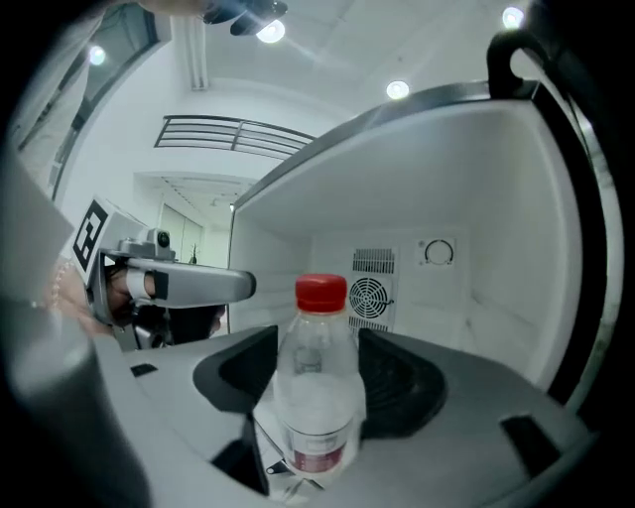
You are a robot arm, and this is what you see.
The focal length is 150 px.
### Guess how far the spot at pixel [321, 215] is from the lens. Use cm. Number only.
24.1

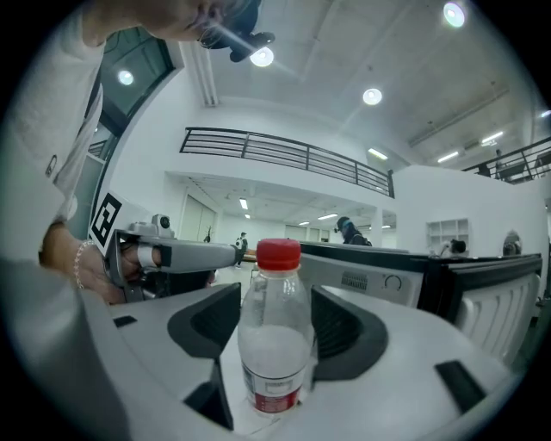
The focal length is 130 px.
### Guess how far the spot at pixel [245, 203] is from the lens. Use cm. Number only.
419.4

